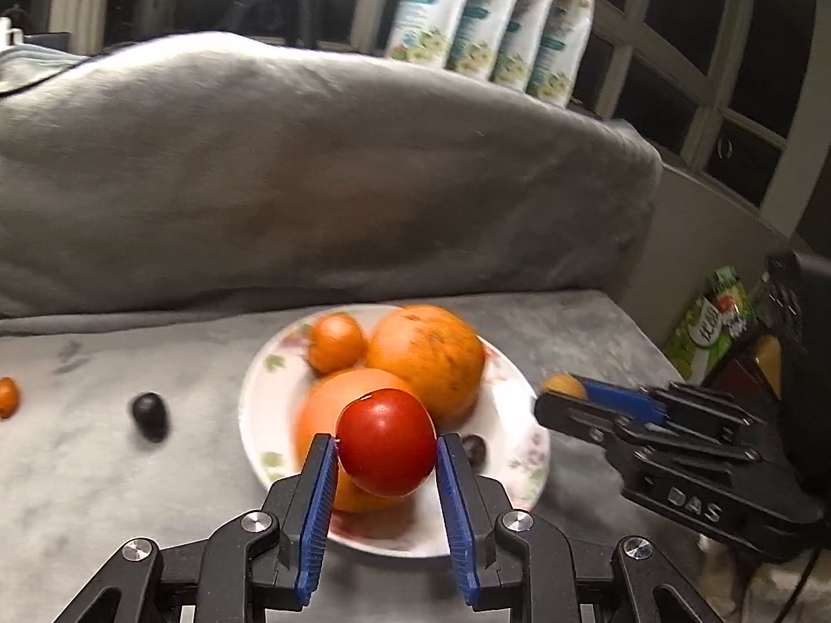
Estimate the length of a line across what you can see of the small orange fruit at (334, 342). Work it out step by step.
True size ≈ 3.4 cm
Edges: (307, 350), (363, 334)
Size in the image = √((363 - 307)² + (350 - 334)²) = 58 px
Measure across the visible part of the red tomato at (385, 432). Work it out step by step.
True size ≈ 3.2 cm
Edges: (379, 390), (394, 496)
Size in the image = √((394 - 379)² + (496 - 390)²) = 107 px
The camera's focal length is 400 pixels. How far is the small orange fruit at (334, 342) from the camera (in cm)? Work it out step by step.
Depth = focal length × true size / size in the image = 400 × 3.4 / 58 = 23.4 cm
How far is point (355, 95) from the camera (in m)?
0.225
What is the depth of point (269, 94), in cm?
20.4
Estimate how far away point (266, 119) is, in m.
0.212
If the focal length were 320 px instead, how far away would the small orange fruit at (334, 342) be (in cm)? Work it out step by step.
Depth = focal length × true size / size in the image = 320 × 3.4 / 58 = 18.8 cm
